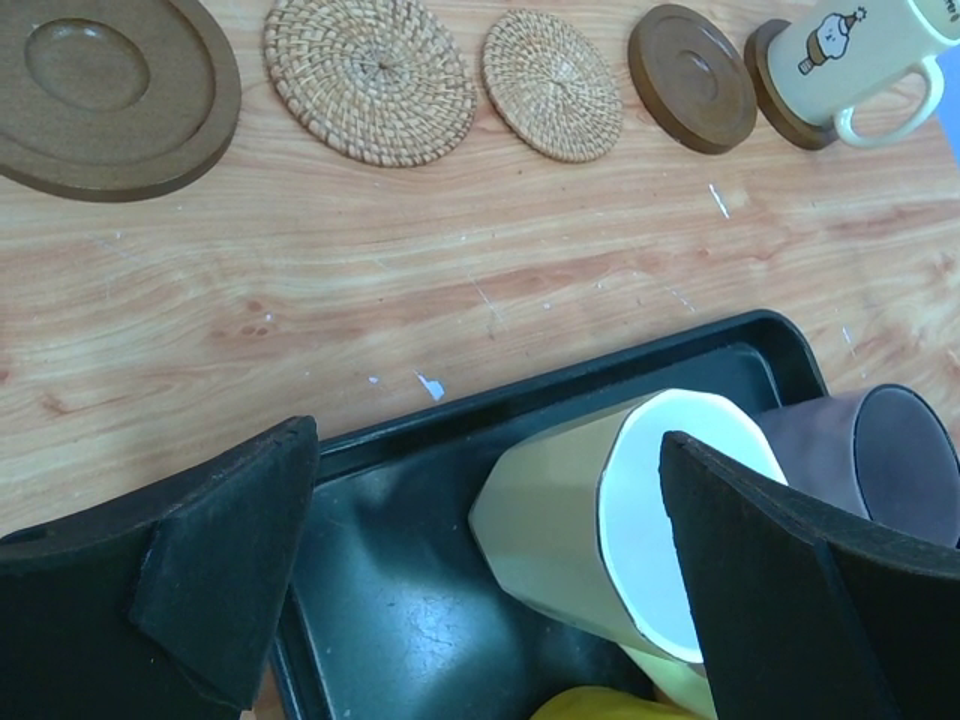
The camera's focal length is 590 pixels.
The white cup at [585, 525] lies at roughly 168 mm from the camera.
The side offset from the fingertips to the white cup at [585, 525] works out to 29 mm to the right.
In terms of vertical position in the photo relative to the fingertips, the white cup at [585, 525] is further down.
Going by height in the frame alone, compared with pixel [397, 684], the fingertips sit higher.
